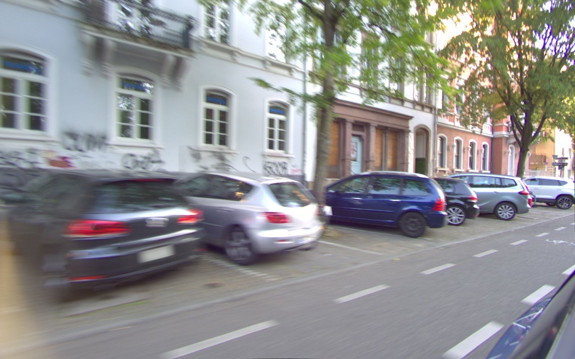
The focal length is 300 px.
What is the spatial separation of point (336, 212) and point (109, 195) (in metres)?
6.00

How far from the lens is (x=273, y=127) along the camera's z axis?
12.3 meters

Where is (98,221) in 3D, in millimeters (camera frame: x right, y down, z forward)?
(-2026, 474, 3246)

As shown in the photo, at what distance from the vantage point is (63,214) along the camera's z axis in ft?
11.2

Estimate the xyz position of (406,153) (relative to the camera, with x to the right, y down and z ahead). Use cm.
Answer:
(711, -128, 1723)

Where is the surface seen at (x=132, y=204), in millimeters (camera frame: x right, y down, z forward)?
(-1771, 320, 3493)

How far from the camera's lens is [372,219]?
781 cm

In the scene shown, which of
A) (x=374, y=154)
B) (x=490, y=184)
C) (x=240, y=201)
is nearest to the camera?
(x=240, y=201)

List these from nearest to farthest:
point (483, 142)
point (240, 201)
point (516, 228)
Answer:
point (240, 201) → point (516, 228) → point (483, 142)

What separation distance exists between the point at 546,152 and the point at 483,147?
20.7 meters

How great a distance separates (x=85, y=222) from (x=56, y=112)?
21.6 feet

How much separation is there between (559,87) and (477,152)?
12204 mm

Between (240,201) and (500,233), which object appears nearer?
(240,201)

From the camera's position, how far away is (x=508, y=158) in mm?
24378

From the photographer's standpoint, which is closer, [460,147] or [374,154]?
[374,154]

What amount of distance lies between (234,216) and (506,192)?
1090 cm

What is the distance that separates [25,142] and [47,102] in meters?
1.16

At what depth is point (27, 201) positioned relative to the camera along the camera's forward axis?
14.6 feet

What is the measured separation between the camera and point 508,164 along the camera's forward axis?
80.1 feet

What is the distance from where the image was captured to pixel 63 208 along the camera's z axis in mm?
3594

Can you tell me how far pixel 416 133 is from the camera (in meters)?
17.9

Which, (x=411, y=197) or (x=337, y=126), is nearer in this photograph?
(x=411, y=197)

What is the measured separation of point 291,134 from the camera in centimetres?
1251
